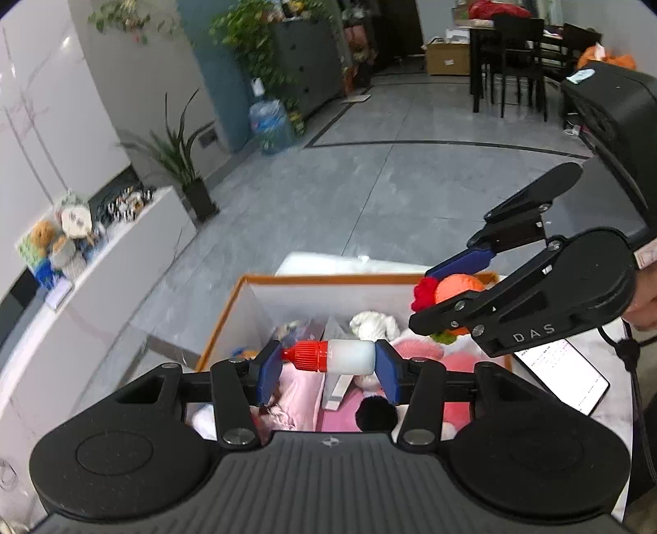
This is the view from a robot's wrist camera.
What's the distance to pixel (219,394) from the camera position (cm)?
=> Pixel (219,394) sits about 7.8 centimeters away.
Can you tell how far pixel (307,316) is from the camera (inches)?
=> The depth is 14.5 inches.
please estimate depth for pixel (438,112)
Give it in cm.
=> It's about 206.7 centimeters away.
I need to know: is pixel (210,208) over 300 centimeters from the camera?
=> no
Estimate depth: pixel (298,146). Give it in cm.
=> The depth is 207.5 centimeters.
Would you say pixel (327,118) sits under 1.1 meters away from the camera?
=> no
